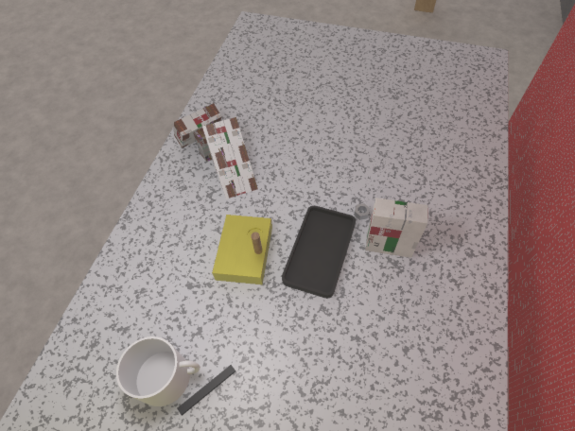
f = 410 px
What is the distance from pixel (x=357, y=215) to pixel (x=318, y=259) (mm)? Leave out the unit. 142
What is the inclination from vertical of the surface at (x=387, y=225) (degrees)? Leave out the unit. 0
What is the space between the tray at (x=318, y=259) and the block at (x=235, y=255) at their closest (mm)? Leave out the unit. 39
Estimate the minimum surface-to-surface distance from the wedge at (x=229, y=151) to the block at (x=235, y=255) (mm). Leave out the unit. 68
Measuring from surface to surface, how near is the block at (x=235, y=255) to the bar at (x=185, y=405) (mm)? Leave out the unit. 167
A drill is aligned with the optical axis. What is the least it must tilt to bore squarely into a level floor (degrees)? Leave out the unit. 33
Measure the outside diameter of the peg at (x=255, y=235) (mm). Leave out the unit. 17
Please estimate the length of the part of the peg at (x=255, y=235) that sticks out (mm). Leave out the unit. 62
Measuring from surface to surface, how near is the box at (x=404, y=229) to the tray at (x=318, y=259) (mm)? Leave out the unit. 31
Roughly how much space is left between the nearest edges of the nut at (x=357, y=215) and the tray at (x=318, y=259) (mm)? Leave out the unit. 12
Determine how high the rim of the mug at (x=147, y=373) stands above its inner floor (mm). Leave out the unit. 84
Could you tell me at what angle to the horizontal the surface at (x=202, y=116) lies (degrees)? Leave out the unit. 31
